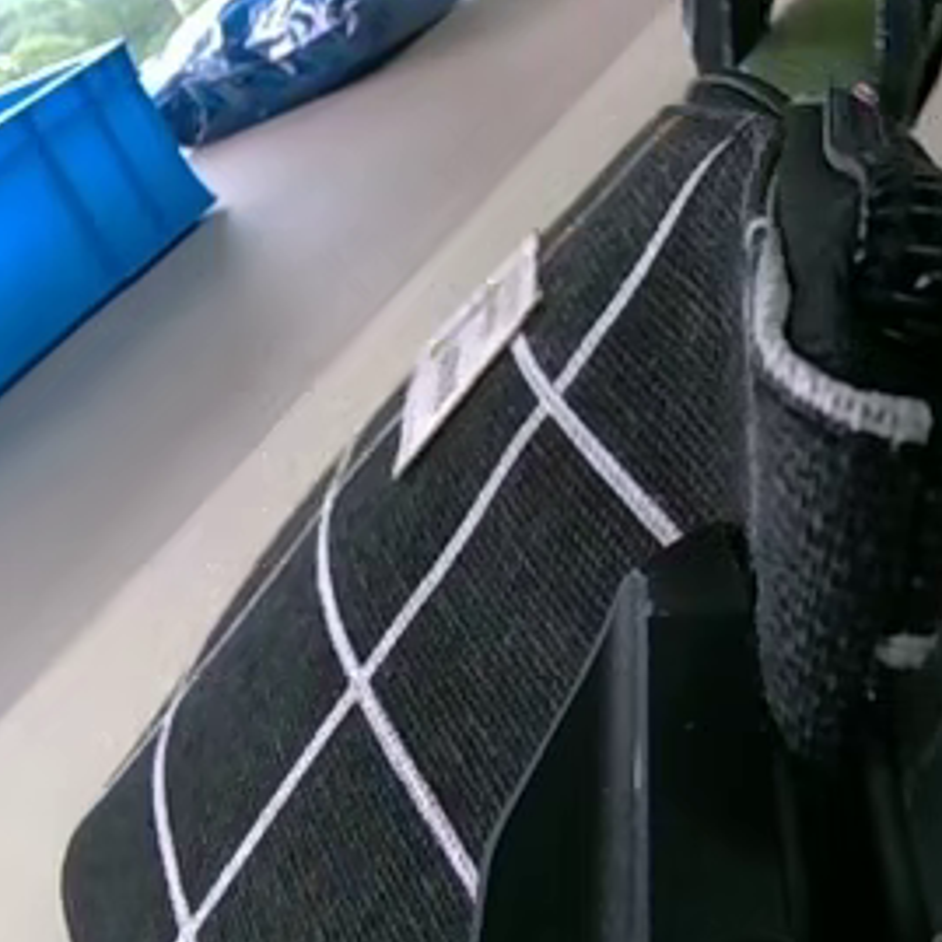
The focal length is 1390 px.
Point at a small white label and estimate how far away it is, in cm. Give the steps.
Position in the image: (488, 323)
Opposite edges: (399, 429), (534, 263)
Span in pixels = sqrt((534 - 399)^2 + (429 - 263)^2) = 214 px
Physical span: about 2.6 cm
Distance from the camera = focal length * physical span / span in pixels = 1390 * 2.6 / 214 = 16.9 cm
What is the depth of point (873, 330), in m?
0.063
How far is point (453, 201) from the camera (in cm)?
48.2
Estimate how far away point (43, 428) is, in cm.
46.2
